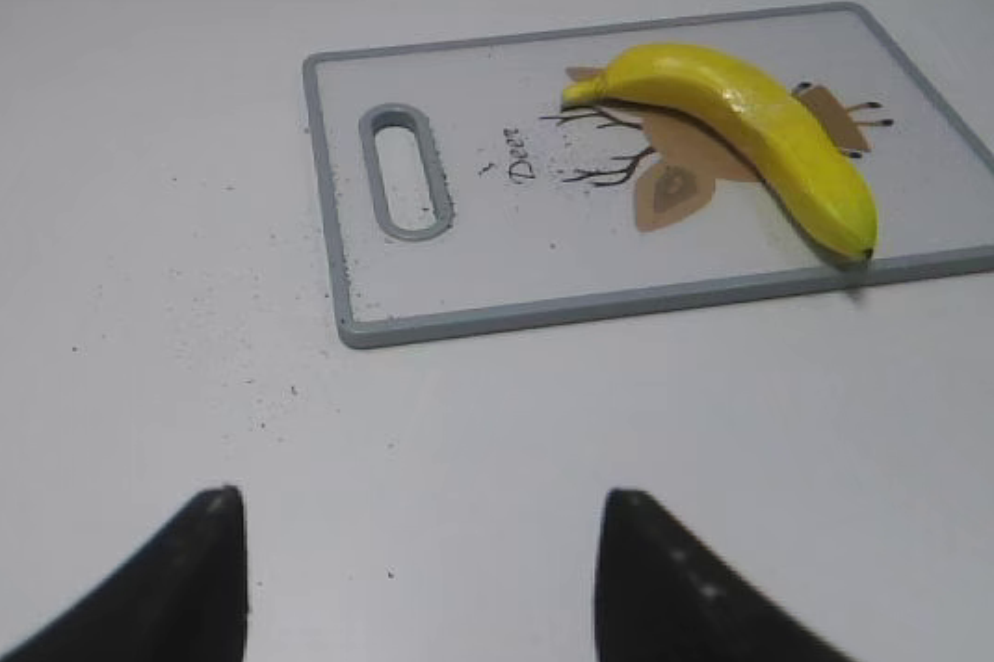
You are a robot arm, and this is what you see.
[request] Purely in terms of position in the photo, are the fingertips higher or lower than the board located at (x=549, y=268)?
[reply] lower
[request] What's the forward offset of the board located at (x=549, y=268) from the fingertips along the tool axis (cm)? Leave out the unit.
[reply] 32.9
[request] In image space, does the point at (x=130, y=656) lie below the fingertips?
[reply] yes
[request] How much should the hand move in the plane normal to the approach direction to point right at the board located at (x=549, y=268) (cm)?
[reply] 6.7 right / 6.4 down
